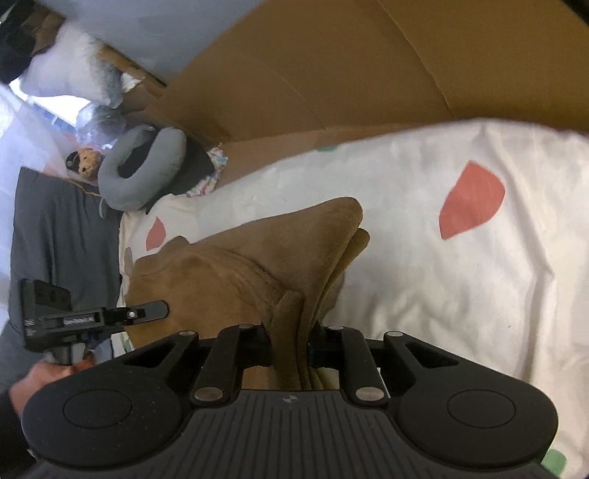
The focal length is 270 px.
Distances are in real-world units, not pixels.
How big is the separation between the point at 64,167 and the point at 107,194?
0.818ft

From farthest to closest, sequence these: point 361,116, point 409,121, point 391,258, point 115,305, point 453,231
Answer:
point 115,305
point 361,116
point 409,121
point 391,258
point 453,231

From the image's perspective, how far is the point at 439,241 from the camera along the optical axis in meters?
0.197

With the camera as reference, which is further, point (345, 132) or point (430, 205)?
point (345, 132)

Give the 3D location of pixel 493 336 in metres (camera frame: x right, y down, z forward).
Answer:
(0.134, 0.057, 0.140)

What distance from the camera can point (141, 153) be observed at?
590mm

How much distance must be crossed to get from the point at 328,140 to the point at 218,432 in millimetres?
384

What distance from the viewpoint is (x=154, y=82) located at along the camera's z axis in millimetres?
483

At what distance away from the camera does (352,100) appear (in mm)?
291

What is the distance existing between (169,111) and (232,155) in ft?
0.617

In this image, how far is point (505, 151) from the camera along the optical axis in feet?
0.549

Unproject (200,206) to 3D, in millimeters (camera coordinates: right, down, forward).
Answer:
(-175, -83, 506)

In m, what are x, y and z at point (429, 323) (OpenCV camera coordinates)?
(0.101, 0.054, 0.180)

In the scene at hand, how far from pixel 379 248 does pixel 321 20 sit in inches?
8.90

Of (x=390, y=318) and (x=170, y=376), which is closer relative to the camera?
(x=170, y=376)

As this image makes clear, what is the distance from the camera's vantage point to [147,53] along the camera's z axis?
398 millimetres

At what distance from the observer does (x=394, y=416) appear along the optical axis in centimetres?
4.9

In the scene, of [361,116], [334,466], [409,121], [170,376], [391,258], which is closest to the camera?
[334,466]

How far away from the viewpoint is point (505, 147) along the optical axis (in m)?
0.168

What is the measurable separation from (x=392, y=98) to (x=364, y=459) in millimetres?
310

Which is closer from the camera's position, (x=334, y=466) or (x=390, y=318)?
(x=334, y=466)

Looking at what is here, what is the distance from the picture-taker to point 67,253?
1.885ft

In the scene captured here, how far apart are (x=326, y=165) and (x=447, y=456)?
0.326 meters
